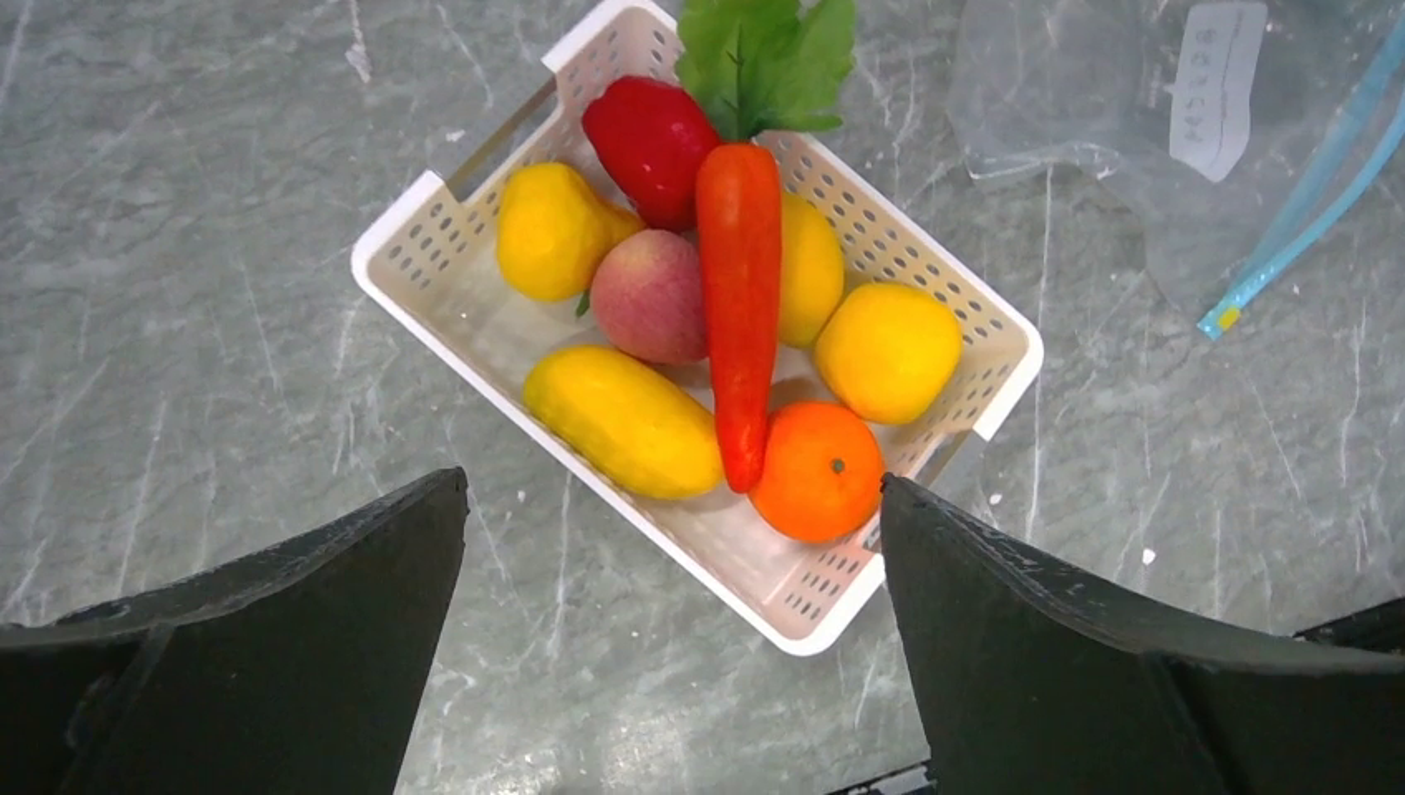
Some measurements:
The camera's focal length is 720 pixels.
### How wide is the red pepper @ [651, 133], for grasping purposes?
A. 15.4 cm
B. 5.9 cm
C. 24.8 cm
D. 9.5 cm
B

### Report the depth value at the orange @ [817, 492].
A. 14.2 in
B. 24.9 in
A

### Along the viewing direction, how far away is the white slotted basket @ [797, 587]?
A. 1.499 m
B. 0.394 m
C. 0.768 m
B

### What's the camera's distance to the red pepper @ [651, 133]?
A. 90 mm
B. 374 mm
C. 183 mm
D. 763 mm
B

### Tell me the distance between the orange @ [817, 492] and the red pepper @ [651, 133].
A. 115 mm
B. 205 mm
B

